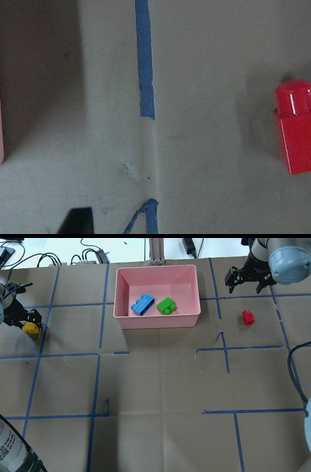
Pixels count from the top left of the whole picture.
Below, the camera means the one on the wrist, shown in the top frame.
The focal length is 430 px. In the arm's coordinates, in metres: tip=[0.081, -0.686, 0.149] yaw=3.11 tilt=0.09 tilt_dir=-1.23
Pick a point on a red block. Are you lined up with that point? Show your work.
Red block: pixel (306, 136)
Spot straight below the gripper: (216, 139)
Error right in the image: about 0.059 m
Error up in the image: about 0.007 m
Image right, in the arm's axes = (cos(yaw), sin(yaw)) = (cos(3.11), sin(3.11)) = (-1.000, 0.032)
Image up, in the arm's axes = (-sin(yaw), cos(yaw)) = (-0.032, -1.000)
Move = error right * image right + error up * image up = 0.059 * (-1.000, 0.032) + 0.007 * (-0.032, -1.000) = (-0.059, -0.005) m
New position = tip + move = (0.081, -0.686) + (-0.059, -0.005) = (0.022, -0.691) m
Length of the move = sqrt((-0.059)^2 + (-0.005)^2) = 0.059 m
Lined up (within 0.02 m)? 0.059 >= 0.02, so no
